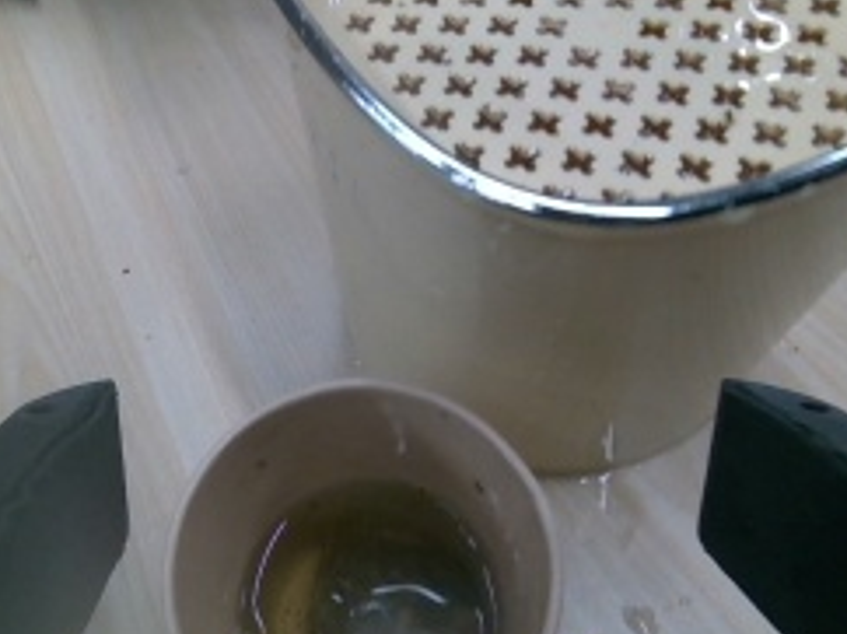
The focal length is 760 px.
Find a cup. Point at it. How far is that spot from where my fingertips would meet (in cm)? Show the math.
Where the fingertips would meet: at (405, 417), depth ≈ 11.2 cm
Cup: at (365, 436), depth ≈ 16.9 cm
Forward = object depth - fingertip depth = 16.9 - 11.2 = 5.7 cm
Right of the fingertips ≈ -0.4 cm
Down from the fingertips ≈ 0.7 cm
Straight-line distance = √(forward² + right² + down²) = √(5.7² + (-0.4)² + 0.7²) = 5.8 cm
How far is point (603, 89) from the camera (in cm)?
16.2
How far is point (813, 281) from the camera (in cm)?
15.6
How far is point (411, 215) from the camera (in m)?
0.139
